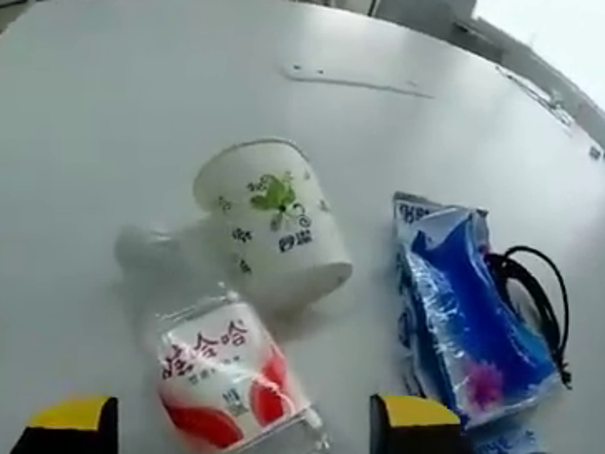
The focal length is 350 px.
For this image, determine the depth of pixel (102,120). 27.4 centimeters, roughly.
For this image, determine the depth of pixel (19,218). 18.1 centimeters, roughly.
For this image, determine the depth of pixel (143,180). 23.7 centimeters, roughly.
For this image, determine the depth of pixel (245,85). 38.3 centimeters, roughly.
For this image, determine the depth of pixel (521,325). 18.2 centimeters, roughly.
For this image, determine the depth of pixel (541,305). 25.5 centimeters, roughly.
